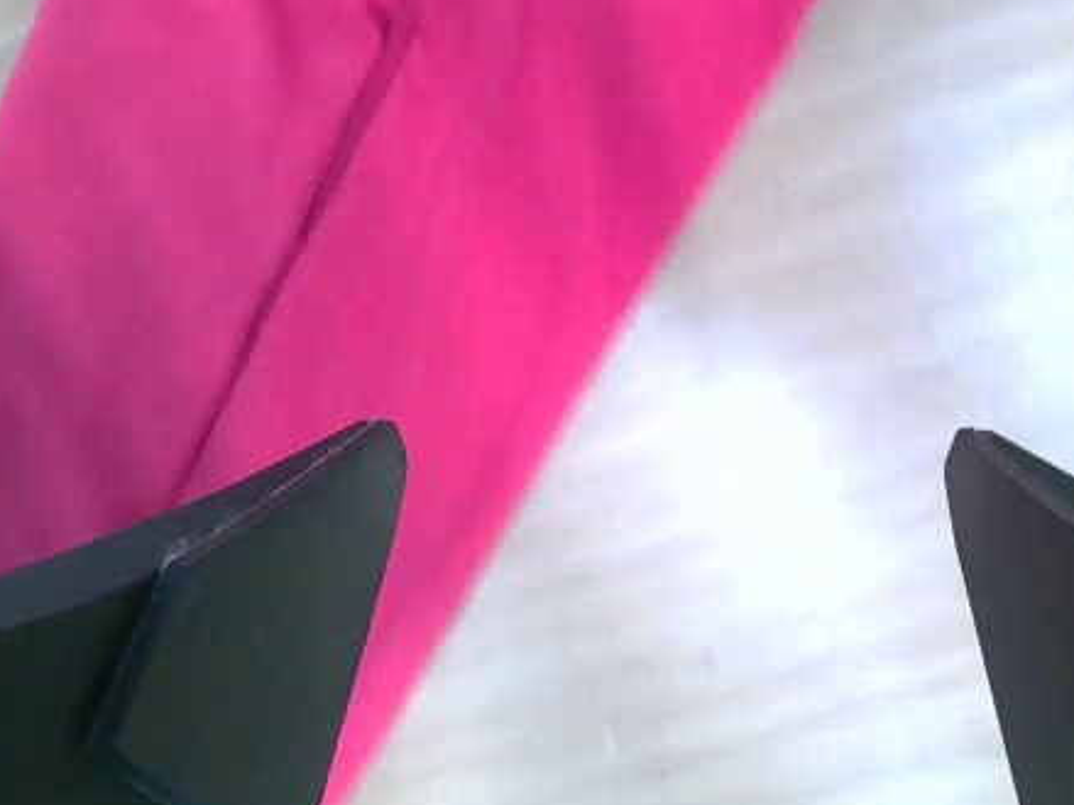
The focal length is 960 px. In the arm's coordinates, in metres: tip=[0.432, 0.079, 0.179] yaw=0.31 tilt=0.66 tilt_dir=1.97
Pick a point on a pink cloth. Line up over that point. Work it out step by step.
Pink cloth: at (412, 33)
Spot straight below the gripper: (711, 279)
Offset right in the image ≈ -0.090 m
Offset up in the image ≈ 0.075 m
Image right, in the arm's axes = (cos(yaw), sin(yaw)) = (cos(0.31), sin(0.31)) = (0.952, 0.305)
Image up, in the arm's axes = (-sin(yaw), cos(yaw)) = (-0.305, 0.952)
Move = offset right × image right + offset up × image up = -0.090 × (0.952, 0.305) + 0.075 × (-0.305, 0.952) = (-0.109, 0.044) m
Goal = tip + move = (0.432, 0.079) + (-0.109, 0.044) = (0.323, 0.123) m
Length of the move = √((-0.109)² + 0.044²) = 0.118 m
Already lined up (within 0.02 m)? 0.118 ≥ 0.02, so no
